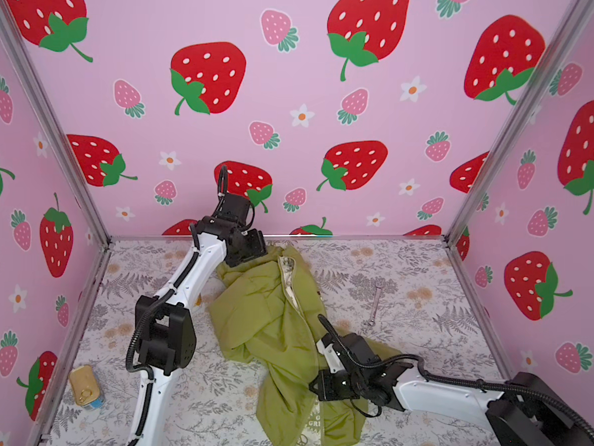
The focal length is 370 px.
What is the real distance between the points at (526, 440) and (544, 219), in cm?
65.2
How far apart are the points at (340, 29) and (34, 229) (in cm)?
85.7
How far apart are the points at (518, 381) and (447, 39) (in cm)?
75.3
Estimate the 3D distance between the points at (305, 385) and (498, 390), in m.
0.461
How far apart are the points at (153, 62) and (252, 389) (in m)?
0.817
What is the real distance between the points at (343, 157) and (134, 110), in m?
0.580
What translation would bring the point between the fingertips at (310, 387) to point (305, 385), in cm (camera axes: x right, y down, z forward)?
-1.2, -0.5, -0.1
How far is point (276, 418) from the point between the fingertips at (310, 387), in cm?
11.3
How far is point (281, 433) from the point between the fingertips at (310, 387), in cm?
12.9
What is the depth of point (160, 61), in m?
0.858
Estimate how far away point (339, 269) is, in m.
1.163
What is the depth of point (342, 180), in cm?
110.8
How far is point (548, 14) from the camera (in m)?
0.785
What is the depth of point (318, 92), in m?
0.913
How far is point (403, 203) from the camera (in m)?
1.177
